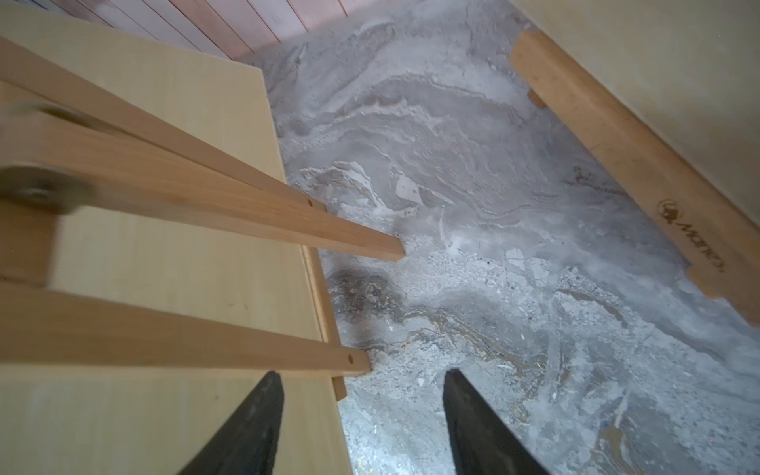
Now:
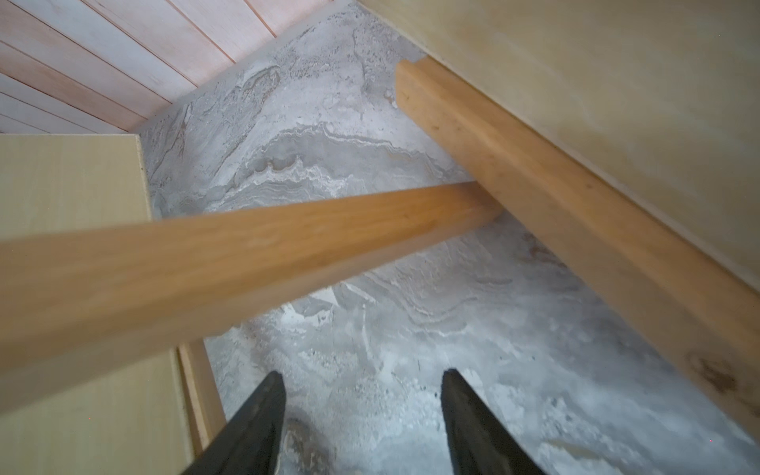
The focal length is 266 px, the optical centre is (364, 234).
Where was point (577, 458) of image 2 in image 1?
[578, 300]
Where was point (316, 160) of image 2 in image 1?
[419, 101]
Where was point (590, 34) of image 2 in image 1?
[648, 27]
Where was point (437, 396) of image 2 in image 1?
[489, 264]
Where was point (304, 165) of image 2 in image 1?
[408, 104]
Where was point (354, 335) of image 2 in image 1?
[433, 224]
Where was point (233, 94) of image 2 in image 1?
[349, 40]
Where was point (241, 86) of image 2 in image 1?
[358, 35]
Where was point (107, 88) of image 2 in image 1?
[235, 18]
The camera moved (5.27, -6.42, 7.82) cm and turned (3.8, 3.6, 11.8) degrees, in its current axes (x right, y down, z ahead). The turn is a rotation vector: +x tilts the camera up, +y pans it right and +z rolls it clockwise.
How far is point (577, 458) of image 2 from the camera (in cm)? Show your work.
Same point in image 1: (578, 300)
Lens distortion: small, but non-square pixels can throw off triangulation
Estimated depth ≈ 11.3 cm
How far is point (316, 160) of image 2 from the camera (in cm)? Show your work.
Same point in image 1: (419, 101)
Lens distortion: small, but non-square pixels can throw off triangulation
Estimated depth ≈ 21.3 cm
